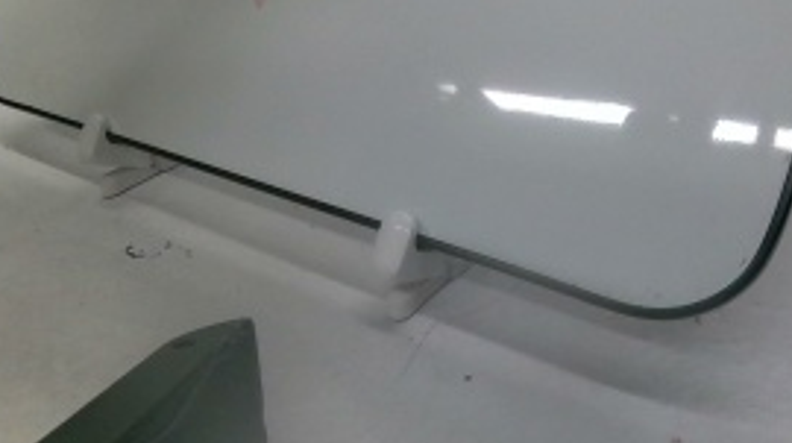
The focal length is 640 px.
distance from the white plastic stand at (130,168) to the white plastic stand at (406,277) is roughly 16.8 centimetres
